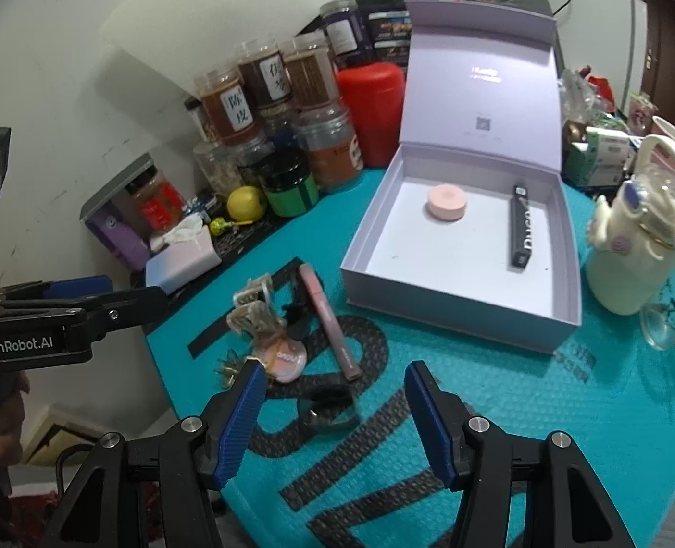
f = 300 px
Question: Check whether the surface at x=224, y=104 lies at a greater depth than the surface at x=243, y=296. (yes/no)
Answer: yes

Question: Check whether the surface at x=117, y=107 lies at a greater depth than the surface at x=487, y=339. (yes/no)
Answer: yes

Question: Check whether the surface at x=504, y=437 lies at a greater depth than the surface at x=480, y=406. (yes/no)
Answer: no

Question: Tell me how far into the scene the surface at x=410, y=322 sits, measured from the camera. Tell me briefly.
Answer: Looking through the camera, the surface at x=410, y=322 is about 0.279 metres away.

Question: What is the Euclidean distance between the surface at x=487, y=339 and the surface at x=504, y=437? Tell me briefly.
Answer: distance from the surface at x=487, y=339 to the surface at x=504, y=437 is roughly 0.211 metres

